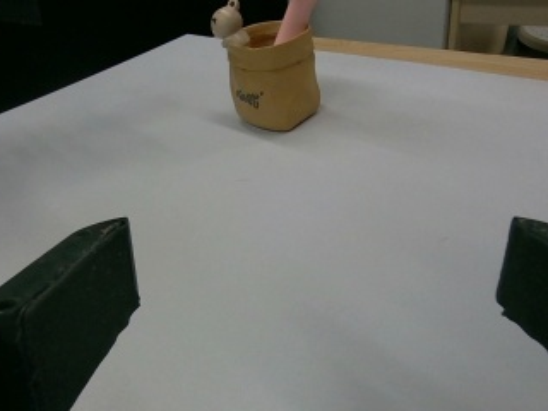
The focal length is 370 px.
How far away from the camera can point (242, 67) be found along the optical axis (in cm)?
31.4

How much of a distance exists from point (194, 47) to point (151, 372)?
558 millimetres

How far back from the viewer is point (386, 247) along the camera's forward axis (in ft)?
0.699

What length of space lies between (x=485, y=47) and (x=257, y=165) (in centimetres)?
171.3

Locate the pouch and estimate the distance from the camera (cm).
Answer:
(274, 76), 30.7 cm

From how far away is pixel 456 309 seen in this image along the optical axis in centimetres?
17.5

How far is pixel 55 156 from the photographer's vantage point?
393mm

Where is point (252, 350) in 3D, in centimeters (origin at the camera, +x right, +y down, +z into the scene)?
(-1.0, 7.0, 18.1)

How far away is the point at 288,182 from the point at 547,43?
72.02 inches

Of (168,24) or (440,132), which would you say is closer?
(440,132)

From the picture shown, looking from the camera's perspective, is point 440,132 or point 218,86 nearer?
point 440,132

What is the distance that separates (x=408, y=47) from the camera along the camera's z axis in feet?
1.615

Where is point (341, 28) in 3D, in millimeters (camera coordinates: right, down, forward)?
(279, -731, 1523)

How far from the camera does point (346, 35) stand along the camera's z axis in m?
1.528

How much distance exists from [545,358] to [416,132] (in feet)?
0.627

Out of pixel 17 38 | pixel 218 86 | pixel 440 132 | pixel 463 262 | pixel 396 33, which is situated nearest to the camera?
pixel 463 262

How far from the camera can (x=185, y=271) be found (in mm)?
230

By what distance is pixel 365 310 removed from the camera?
0.605 ft
